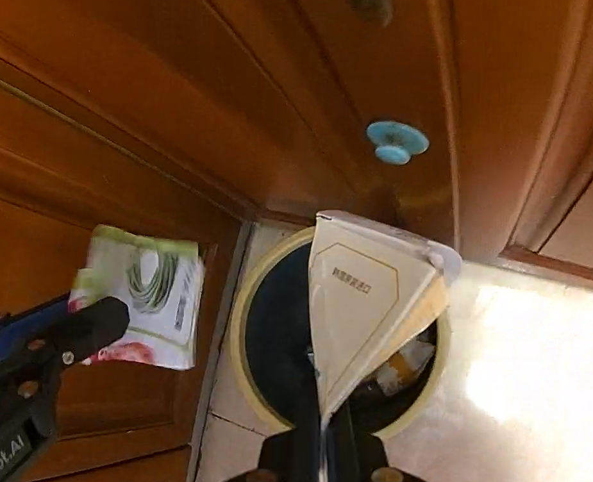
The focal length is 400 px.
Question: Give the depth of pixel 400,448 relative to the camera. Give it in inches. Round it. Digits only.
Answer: 20

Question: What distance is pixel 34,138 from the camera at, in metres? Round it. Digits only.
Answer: 0.32

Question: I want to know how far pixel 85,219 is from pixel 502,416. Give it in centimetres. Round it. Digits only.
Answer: 61

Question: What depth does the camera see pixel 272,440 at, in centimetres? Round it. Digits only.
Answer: 9

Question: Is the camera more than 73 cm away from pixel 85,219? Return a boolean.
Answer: False

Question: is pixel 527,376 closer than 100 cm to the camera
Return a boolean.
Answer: True

